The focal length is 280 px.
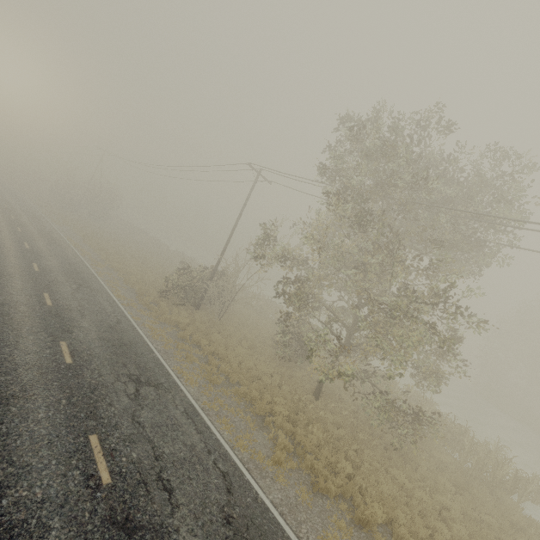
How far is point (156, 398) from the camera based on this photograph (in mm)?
9686

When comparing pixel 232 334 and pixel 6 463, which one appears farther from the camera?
pixel 232 334

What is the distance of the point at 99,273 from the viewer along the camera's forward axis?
68.6 feet

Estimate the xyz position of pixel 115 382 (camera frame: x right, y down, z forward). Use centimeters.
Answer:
(-537, 392, 960)

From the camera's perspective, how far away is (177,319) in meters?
17.7

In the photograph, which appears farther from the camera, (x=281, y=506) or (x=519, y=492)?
(x=519, y=492)

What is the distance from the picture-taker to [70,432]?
707 cm

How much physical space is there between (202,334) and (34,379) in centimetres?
991

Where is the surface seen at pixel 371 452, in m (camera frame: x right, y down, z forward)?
(4.39, 7.95, 11.87)

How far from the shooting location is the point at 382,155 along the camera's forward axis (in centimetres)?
1101

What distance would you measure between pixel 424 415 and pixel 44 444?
13.8 meters

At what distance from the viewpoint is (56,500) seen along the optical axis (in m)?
5.51

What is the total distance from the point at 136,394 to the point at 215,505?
14.7 ft

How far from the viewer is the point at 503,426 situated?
2673cm

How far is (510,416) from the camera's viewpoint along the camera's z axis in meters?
31.4

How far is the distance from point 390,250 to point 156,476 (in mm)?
10370

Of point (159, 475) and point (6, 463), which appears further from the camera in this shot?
point (159, 475)

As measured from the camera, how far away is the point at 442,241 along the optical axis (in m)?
10.2

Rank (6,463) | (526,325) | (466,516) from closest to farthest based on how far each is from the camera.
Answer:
(6,463), (466,516), (526,325)

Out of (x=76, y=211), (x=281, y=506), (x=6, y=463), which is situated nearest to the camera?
(x=6, y=463)

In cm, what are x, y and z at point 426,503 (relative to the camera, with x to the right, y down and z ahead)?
(562, 842, 983)
